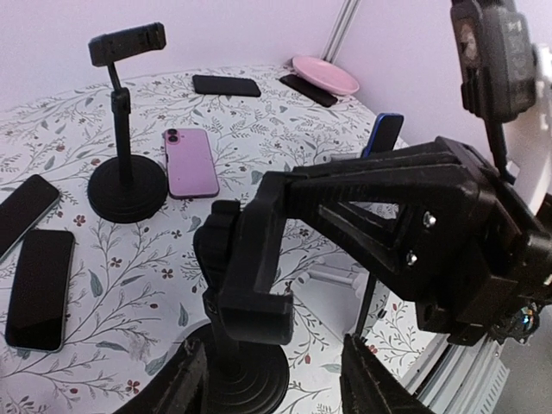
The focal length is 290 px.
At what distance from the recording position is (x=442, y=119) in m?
0.626

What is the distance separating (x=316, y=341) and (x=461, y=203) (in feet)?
0.878

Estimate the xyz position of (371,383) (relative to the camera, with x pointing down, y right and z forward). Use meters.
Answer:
(0.048, 0.026, 0.066)

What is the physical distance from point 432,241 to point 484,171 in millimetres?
44

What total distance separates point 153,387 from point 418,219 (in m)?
0.116

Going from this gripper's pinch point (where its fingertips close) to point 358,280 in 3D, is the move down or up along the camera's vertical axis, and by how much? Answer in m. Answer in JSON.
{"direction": "down", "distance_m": 0.030}

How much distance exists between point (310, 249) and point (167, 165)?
0.771 ft

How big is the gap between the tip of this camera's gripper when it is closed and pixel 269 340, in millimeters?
11

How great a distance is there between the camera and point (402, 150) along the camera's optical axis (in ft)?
0.443

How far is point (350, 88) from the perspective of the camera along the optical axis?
2.445 ft

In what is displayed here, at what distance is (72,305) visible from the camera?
25.1 centimetres

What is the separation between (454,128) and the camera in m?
0.606

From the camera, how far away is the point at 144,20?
0.458 metres

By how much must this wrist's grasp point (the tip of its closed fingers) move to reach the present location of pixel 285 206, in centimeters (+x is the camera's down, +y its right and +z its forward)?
(-5.0, 0.5, 4.1)

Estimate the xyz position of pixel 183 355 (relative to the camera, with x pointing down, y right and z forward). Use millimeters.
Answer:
(46, -27, 78)

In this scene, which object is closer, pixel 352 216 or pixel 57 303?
pixel 352 216

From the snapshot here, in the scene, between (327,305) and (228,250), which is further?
(327,305)

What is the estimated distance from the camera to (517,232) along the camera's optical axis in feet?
0.263

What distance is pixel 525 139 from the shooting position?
90 mm

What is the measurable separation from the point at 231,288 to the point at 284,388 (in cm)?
23.4

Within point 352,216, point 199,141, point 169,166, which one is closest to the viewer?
point 352,216

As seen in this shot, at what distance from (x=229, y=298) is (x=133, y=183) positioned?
325mm

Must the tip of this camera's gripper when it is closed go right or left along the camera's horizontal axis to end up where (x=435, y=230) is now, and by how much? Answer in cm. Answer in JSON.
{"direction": "right", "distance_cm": 6.5}

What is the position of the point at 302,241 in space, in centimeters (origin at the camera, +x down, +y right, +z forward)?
(5.3, 3.9, 39.7)

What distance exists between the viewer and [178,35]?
531 millimetres

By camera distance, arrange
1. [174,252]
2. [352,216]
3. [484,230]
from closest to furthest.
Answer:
[484,230], [352,216], [174,252]

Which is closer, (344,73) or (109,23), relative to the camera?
(109,23)
